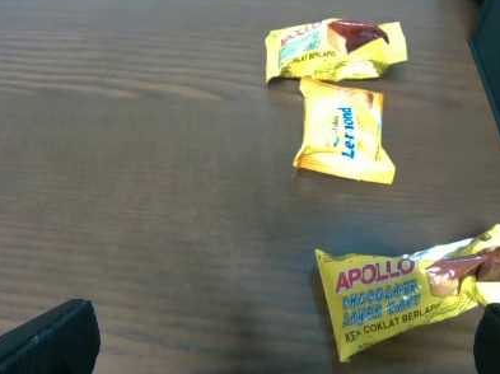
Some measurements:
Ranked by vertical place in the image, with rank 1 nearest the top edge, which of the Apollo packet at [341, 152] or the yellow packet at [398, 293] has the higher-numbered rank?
The yellow packet
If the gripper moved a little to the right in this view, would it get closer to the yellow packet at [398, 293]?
Yes
